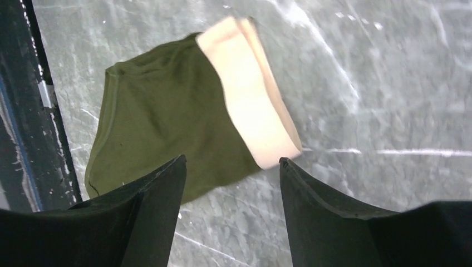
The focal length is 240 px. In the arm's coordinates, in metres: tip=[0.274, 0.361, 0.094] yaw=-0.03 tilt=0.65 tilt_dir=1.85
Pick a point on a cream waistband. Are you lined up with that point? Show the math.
Cream waistband: at (228, 43)
Going straight down, the gripper lands at: (248, 139)
Error right in the image ~ -0.019 m
Error up in the image ~ 0.076 m
Image right, in the arm's axes = (cos(yaw), sin(yaw)) = (cos(-0.03), sin(-0.03)) = (1.000, -0.030)
Image up, in the arm's axes = (-sin(yaw), cos(yaw)) = (0.030, 1.000)
Move = error right * image right + error up * image up = -0.019 * (1.000, -0.030) + 0.076 * (0.030, 1.000) = (-0.017, 0.077) m
Goal = tip + move = (0.274, 0.361) + (-0.017, 0.077) = (0.257, 0.438) m
Distance to move = sqrt((-0.017)**2 + 0.077**2) = 0.079 m
Lined up (within 0.02 m)? 0.079 >= 0.02, so no
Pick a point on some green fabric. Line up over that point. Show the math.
Green fabric: at (164, 117)
Going straight down, the gripper lands at: (248, 139)
Error right in the image ~ -0.085 m
Error up in the image ~ 0.012 m
Image right, in the arm's axes = (cos(yaw), sin(yaw)) = (cos(-0.03), sin(-0.03)) = (1.000, -0.030)
Image up, in the arm's axes = (-sin(yaw), cos(yaw)) = (0.030, 1.000)
Move = error right * image right + error up * image up = -0.085 * (1.000, -0.030) + 0.012 * (0.030, 1.000) = (-0.085, 0.015) m
Goal = tip + move = (0.274, 0.361) + (-0.085, 0.015) = (0.189, 0.376) m
Distance to move = sqrt((-0.085)**2 + 0.015**2) = 0.086 m
Lined up to begin with (within 0.02 m)? 0.086 >= 0.02, so no
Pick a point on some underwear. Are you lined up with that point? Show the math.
Underwear: at (192, 104)
Going straight down, the gripper lands at: (248, 139)
Error right in the image ~ -0.057 m
Error up in the image ~ 0.025 m
Image right, in the arm's axes = (cos(yaw), sin(yaw)) = (cos(-0.03), sin(-0.03)) = (1.000, -0.030)
Image up, in the arm's axes = (-sin(yaw), cos(yaw)) = (0.030, 1.000)
Move = error right * image right + error up * image up = -0.057 * (1.000, -0.030) + 0.025 * (0.030, 1.000) = (-0.056, 0.027) m
Goal = tip + move = (0.274, 0.361) + (-0.056, 0.027) = (0.218, 0.388) m
Distance to move = sqrt((-0.056)**2 + 0.027**2) = 0.062 m
Lined up (within 0.02 m)? 0.062 >= 0.02, so no
